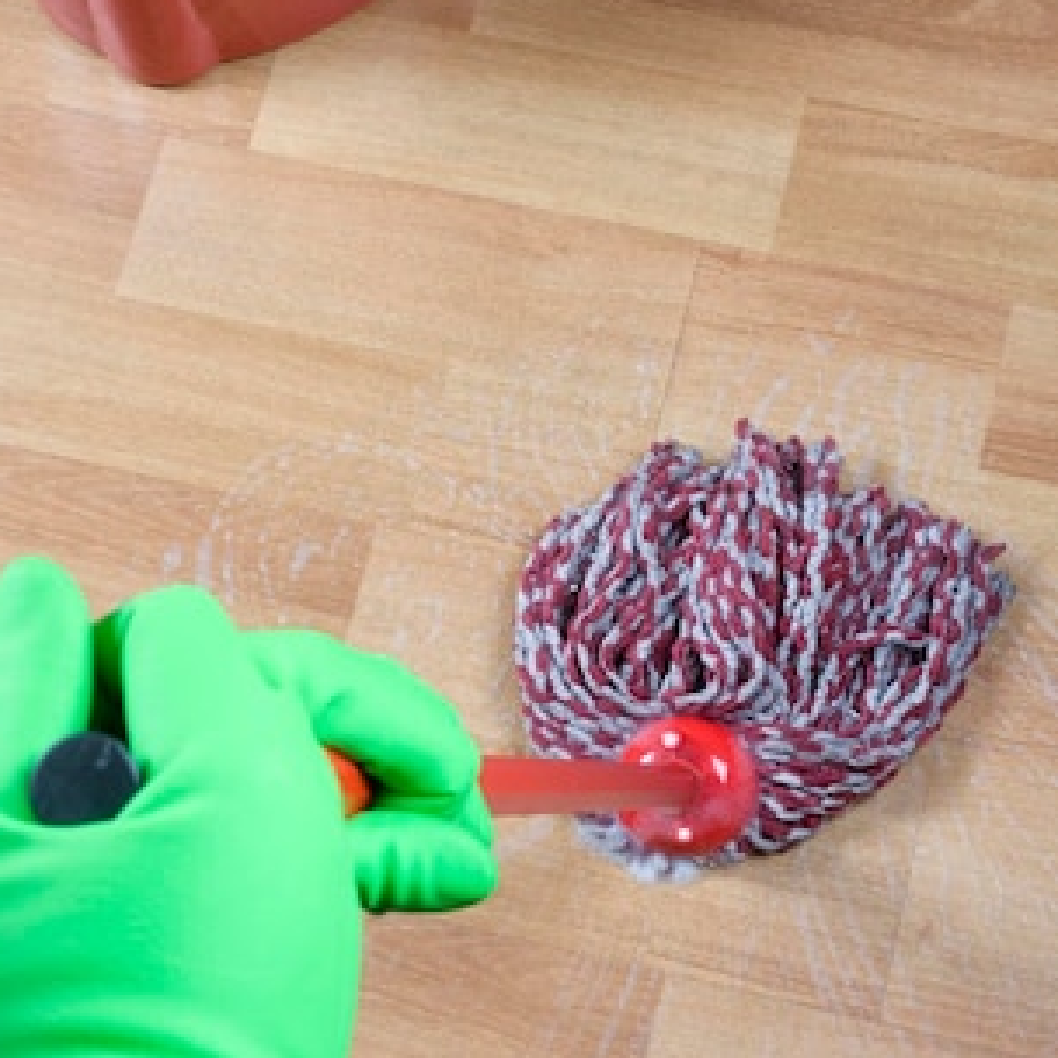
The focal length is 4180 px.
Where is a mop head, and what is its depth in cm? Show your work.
Pixel: (753, 628)
Edge pixels: (516, 638), (1000, 614)
Apparent size = √((1000 − 516)² + (638 − 614)²) = 485 px
Physical size ≈ 21.2 cm
Depth = focal length × physical size ÷ apparent size = 4180 × 21.2 ÷ 485 = 182.7 cm
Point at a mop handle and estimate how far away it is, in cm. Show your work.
Pixel: (635, 784)
Edge pixels: (36, 777), (753, 784)
Apparent size = √((753 − 36)² + (784 − 777)²) = 717 px
Physical size ≈ 30.4 cm
Depth = focal length × physical size ÷ apparent size = 4180 × 30.4 ÷ 717 = 177.2 cm
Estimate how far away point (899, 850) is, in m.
1.834
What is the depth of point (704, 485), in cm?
186.3
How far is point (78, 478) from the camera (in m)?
1.925
